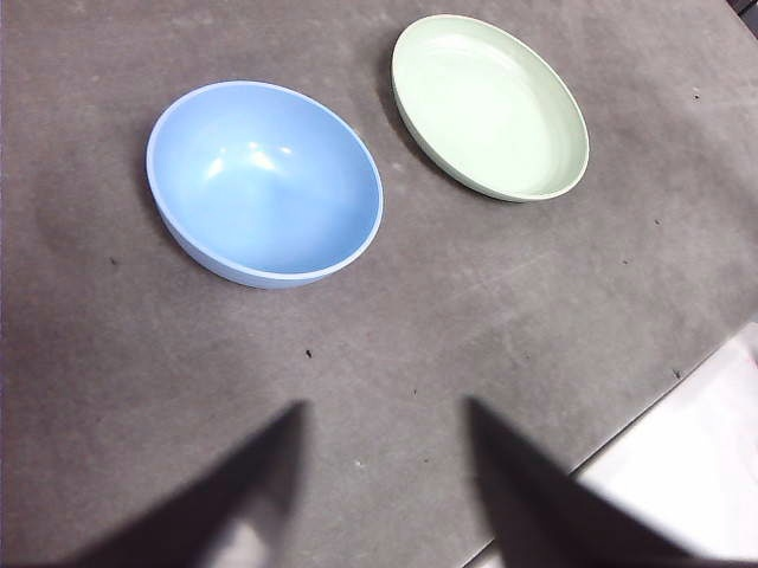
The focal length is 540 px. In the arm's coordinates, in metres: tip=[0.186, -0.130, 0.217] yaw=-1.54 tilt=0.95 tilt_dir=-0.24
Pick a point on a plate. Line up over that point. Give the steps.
Plate: at (489, 104)
Going straight down, the gripper lands at: (258, 525)
Error right in the image ≈ 0.166 m
Error up in the image ≈ 0.368 m
Image right, in the arm's axes = (cos(yaw), sin(yaw)) = (cos(-1.54), sin(-1.54)) = (0.031, -1.000)
Image up, in the arm's axes = (-sin(yaw), cos(yaw)) = (1.000, 0.031)
Move = error right × image right + error up × image up = 0.166 × (0.031, -1.000) + 0.368 × (1.000, 0.031) = (0.373, -0.155) m
Target = tip + move = (0.186, -0.130) + (0.373, -0.155) = (0.559, -0.285) m
Length of the move = √(0.373² + (-0.155)²) = 0.404 m
Already lined up (within 0.02 m)? 0.404 ≥ 0.02, so no
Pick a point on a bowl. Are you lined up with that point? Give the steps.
Bowl: at (265, 181)
Going straight down, the gripper lands at: (258, 525)
Error right in the image ≈ -0.025 m
Error up in the image ≈ 0.208 m
Image right, in the arm's axes = (cos(yaw), sin(yaw)) = (cos(-1.54), sin(-1.54)) = (0.031, -1.000)
Image up, in the arm's axes = (-sin(yaw), cos(yaw)) = (1.000, 0.031)
Move = error right × image right + error up × image up = -0.025 × (0.031, -1.000) + 0.208 × (1.000, 0.031) = (0.207, 0.031) m
Target = tip + move = (0.186, -0.130) + (0.207, 0.031) = (0.393, -0.099) m
Length of the move = √(0.207² + 0.031²) = 0.209 m
Lined up (within 0.02 m)? 0.209 ≥ 0.02, so no
